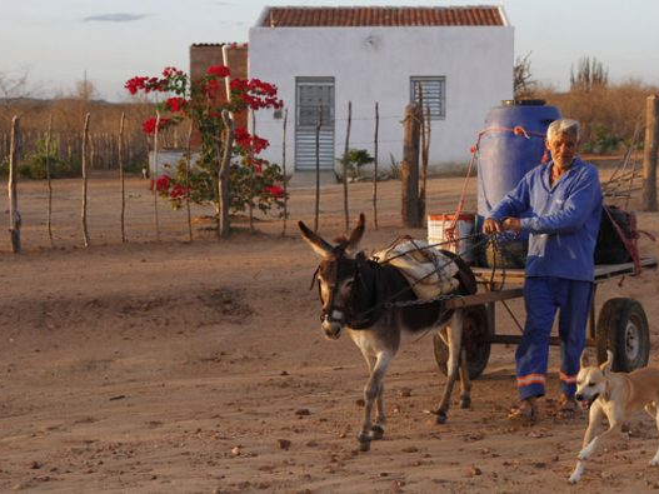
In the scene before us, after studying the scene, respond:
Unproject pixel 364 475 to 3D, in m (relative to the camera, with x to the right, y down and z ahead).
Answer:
(0.20, 1.28, 6.75)

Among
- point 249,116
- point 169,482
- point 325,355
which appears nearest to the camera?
point 169,482

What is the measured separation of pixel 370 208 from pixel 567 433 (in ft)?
49.2

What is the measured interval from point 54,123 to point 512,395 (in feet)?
125

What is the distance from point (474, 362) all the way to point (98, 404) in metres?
2.99

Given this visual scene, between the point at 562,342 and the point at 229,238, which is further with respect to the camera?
the point at 229,238

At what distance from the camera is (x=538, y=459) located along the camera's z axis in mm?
7085

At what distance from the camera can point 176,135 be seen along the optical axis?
116ft

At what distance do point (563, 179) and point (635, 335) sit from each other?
6.28 feet

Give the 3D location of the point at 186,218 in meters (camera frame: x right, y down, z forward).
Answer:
(-2.56, -0.52, 21.56)

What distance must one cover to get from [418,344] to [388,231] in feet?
18.9

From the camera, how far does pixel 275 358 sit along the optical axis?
11371mm

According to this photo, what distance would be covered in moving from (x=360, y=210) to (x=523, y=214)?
47.2 ft

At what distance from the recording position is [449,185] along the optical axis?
1068 inches

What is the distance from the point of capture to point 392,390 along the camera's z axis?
9270 millimetres

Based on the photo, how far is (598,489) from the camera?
6.48 m

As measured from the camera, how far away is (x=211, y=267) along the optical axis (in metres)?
14.6

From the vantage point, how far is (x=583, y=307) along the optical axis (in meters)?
7.96

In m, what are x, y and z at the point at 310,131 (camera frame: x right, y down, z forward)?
(-0.49, -2.98, 31.17)

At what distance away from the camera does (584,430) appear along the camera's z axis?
25.5ft

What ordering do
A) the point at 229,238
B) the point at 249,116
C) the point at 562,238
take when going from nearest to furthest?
the point at 562,238
the point at 229,238
the point at 249,116

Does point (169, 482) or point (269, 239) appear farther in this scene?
point (269, 239)

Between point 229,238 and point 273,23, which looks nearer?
point 229,238
